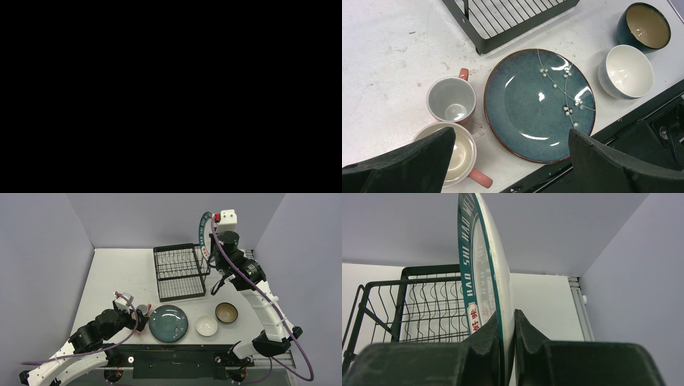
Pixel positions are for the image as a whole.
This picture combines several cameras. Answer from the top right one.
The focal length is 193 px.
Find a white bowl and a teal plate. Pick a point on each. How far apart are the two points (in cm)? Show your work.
White bowl: pixel (626, 71), depth ≈ 43.6 cm
Teal plate: pixel (539, 105), depth ≈ 36.4 cm
Gap in the image plane ≈ 22.2 cm
Depth gap = 43.6 − 36.4 = 7.2 cm
Straight-line distance = √(gap in the image plane² + depth gap²) = √(22.2² + 7.2²) = 23.3 cm
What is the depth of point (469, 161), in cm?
25.0
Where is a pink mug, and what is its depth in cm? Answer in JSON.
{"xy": [450, 99], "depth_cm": 33.1}
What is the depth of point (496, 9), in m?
0.434
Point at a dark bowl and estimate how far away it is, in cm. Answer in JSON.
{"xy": [644, 25], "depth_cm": 47.6}
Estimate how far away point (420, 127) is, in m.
0.336
